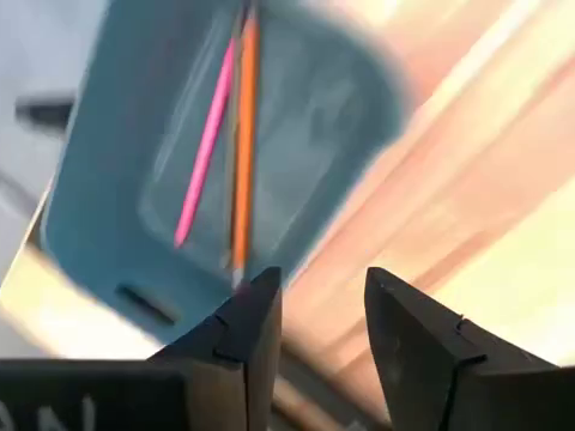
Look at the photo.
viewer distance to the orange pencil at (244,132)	0.25 m
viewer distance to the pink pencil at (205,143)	0.27 m
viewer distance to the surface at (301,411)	0.32 m
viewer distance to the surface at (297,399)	0.31 m
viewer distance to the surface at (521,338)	0.26 m
